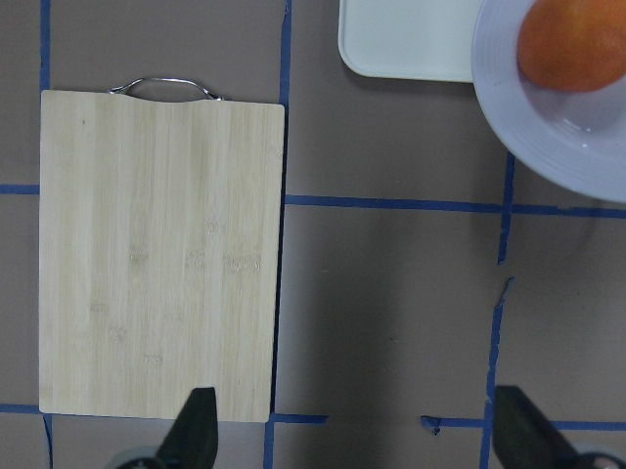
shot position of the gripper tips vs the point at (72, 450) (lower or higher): Higher.
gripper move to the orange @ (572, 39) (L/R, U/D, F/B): Right: 164 mm, up: 175 mm, forward: 175 mm.
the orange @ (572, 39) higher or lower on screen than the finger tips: Higher.
